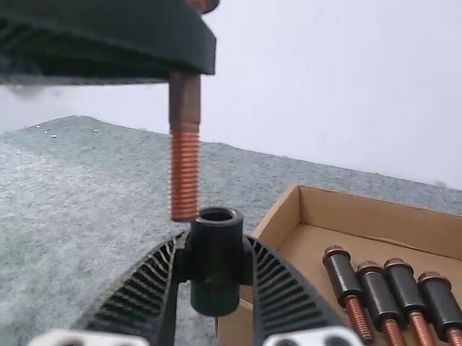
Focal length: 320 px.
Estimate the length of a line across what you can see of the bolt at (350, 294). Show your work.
Physical size ≈ 1.7 cm
Endpoints: (337, 300), (361, 291)
Size in the image = √((361 − 337)² + (300 − 291)²) = 26 px
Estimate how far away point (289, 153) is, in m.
0.48
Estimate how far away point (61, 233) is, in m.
0.30
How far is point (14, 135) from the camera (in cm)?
58.5
